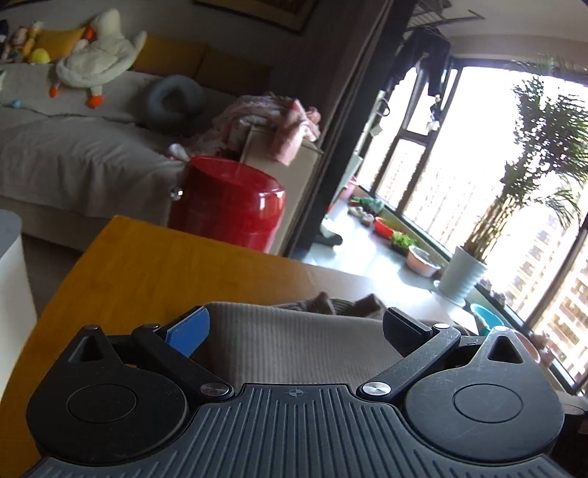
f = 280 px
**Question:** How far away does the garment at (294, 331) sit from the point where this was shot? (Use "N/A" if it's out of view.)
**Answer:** 8.2 in.

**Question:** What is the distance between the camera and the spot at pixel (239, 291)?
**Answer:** 10.9 in.

